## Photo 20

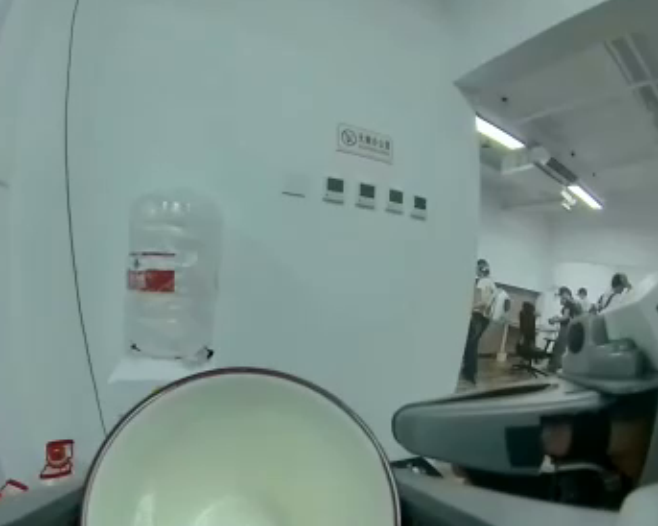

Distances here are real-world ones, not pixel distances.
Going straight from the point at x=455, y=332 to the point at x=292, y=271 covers 90.5 cm.
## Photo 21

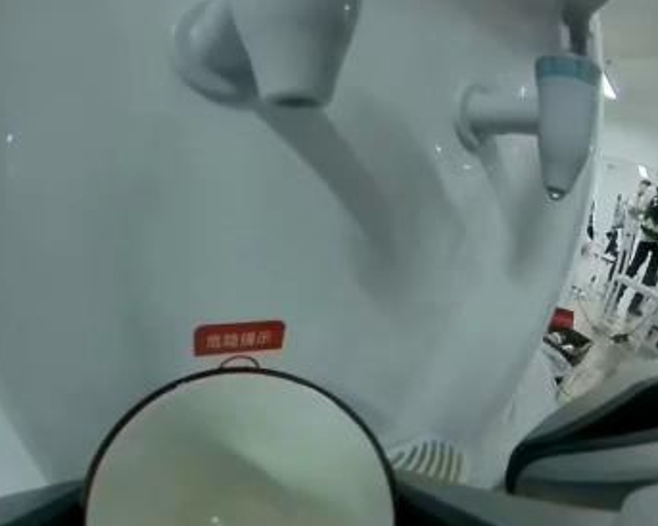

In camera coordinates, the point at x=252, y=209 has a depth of 8.3 cm.
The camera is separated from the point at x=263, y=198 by 8.4 cm.
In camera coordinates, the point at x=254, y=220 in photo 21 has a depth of 8.4 cm.
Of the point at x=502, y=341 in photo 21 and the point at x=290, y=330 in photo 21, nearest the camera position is the point at x=290, y=330 in photo 21.
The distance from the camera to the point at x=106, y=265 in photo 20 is 75.3 cm.
